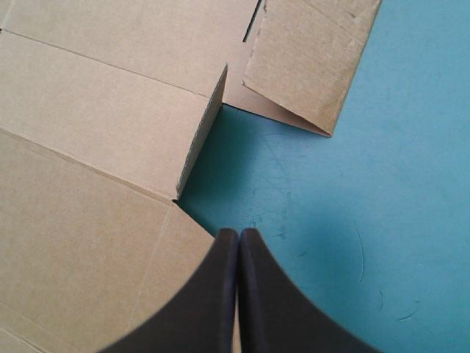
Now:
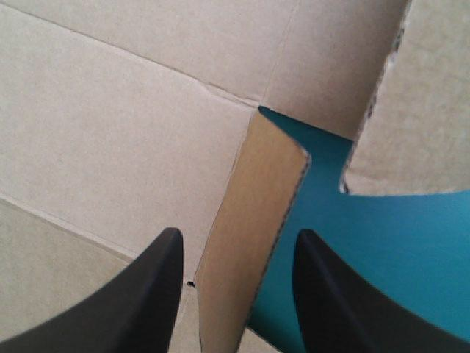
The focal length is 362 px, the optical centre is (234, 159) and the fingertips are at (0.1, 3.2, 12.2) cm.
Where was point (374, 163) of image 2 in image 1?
[256, 77]
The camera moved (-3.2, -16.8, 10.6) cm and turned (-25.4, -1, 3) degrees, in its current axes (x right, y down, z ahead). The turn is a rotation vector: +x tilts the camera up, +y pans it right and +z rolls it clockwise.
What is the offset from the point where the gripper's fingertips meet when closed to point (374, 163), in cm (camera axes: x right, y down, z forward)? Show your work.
Match in image 1: (256, 77)
Lens distortion: small
Without the rotation = (256, 77) rotated by (25.4, 1, -3) degrees = (258, -127)
Parallax in y = -127 − 163 = -290 px
Pixels from centre = -127 − 159 = -286 px
Depth = (focal length × move down − pixels from centre × move ahead) / parallax = (362 × (-16.8) − (-286) × 10.6) / (-290) = (-6081.6 − (-3031.6)) / (-290) = -3050 / (-290) = 10.5 cm
Right of the camera = (x − centre x) × depth / focal length = (374 − 234) × 10.5 / 362 = 4.1 cm
Down from the camera = (y − centre y) × depth / focal length = (163 − 159) × 10.5 / 362 = 0.1 cm
Offset = (right, down, depth) − fingertips = (4.1, 0.1, 10.5) − (0.1, 3.2, 12.2) = (4.0, -3.1, -1.7) cm
If I closed now, would that point be between the fingertips? no
